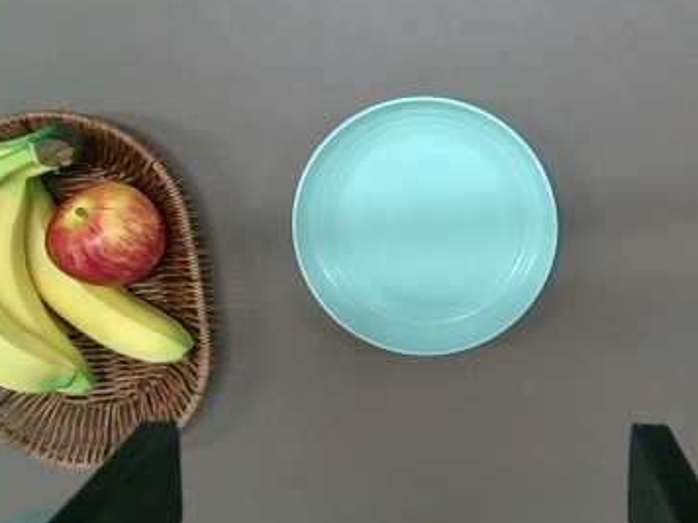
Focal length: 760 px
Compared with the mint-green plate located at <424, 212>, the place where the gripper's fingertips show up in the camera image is lower.
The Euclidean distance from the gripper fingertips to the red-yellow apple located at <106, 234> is 42.5 centimeters.
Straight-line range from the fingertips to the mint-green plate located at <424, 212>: 42.3 centimeters.
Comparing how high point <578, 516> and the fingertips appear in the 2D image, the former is lower.
